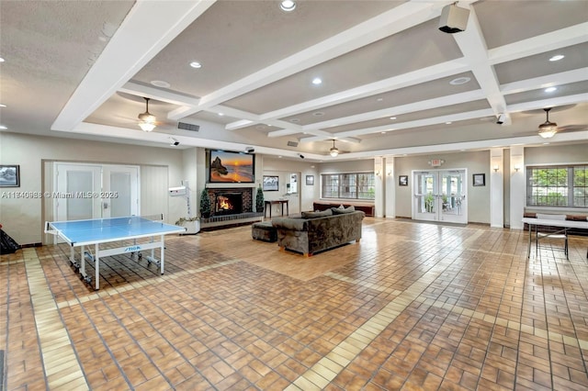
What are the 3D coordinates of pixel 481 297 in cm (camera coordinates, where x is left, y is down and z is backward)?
(-245, 134, -352)

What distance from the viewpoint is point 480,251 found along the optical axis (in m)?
5.85

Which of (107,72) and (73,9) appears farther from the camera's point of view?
(107,72)

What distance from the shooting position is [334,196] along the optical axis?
13938 millimetres

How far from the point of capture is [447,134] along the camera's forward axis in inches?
358

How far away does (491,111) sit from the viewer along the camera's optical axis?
5922mm

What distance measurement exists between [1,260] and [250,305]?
5490 millimetres

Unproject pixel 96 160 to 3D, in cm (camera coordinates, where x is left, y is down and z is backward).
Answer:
(530, -95, -725)

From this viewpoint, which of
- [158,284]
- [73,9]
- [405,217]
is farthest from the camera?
[405,217]

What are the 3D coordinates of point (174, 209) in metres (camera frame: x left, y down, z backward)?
(3.86, 0.46, -8.68)

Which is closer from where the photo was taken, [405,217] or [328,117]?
[328,117]

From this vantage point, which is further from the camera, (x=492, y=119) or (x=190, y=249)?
(x=492, y=119)

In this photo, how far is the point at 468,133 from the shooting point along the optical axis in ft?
28.5

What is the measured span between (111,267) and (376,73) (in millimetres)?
5594

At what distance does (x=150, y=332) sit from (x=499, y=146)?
1006cm

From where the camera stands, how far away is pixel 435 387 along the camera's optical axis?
1.96 meters

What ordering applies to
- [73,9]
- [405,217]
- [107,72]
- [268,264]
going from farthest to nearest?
[405,217] → [268,264] → [107,72] → [73,9]

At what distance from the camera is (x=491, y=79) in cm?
401

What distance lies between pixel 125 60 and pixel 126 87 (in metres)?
2.09

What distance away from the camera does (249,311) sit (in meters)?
3.15

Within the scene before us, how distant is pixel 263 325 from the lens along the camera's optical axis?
9.36 feet

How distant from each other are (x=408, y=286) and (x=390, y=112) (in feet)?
12.7

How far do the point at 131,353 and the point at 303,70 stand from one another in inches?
150
